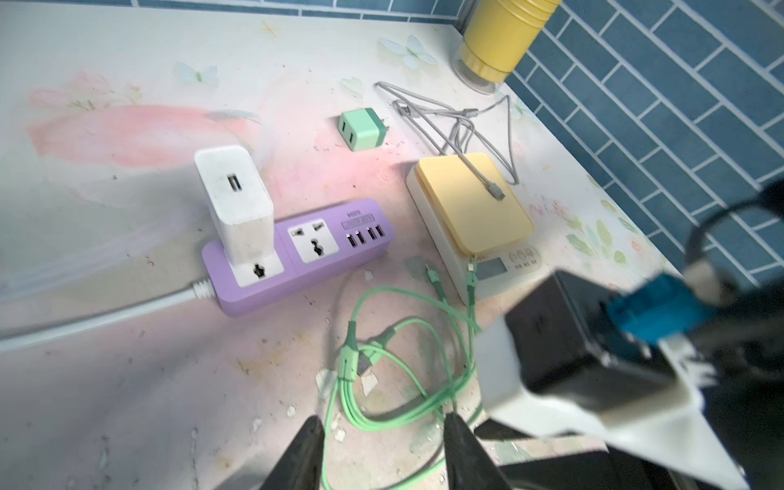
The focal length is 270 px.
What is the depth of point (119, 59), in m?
0.277
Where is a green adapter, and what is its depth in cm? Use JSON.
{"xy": [360, 126], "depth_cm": 32.4}
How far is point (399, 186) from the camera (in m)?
0.341
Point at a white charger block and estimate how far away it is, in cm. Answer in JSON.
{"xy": [241, 201], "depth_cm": 16.7}
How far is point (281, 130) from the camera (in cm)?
31.2
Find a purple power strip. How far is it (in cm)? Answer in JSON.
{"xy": [349, 218], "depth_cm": 25.6}
